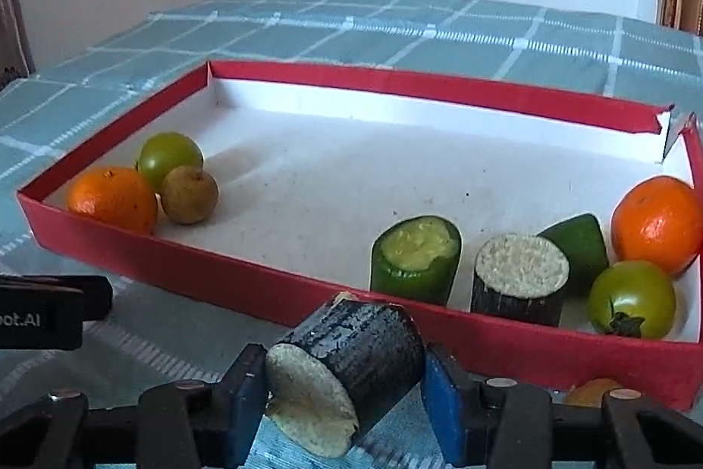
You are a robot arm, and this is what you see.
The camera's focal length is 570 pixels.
is the brown fruit at 187,190 thinner than 1 centimeter across
Return JSON.

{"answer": false}

Let me know the depth of the tray at 318,156. I need it in centimetres. Return JSON.

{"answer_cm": 32.8}

